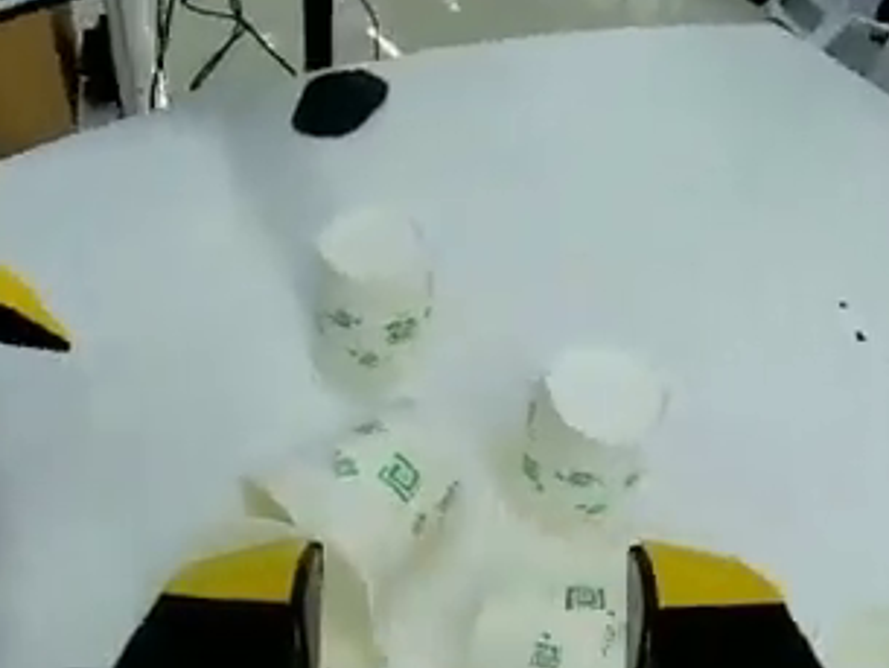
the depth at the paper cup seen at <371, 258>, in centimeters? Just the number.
28.7
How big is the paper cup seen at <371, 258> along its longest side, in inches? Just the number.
3.8
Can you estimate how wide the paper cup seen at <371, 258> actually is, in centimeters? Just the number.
5.7
